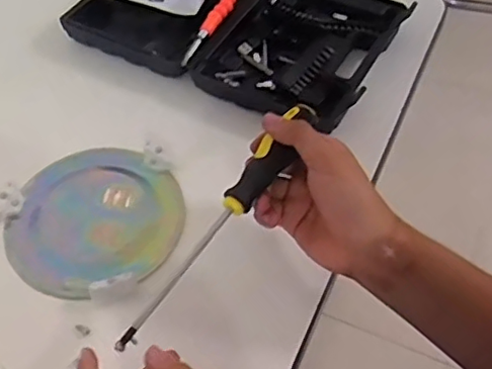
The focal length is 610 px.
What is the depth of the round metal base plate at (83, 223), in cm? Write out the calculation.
Opposite edges: (3, 223), (185, 223)
True span: about 16.6 cm
Apparent span = 185 - 3 = 182 px
Distance = focal length * true span / apparent span = 610 * 16.6 / 182 = 55.6 cm
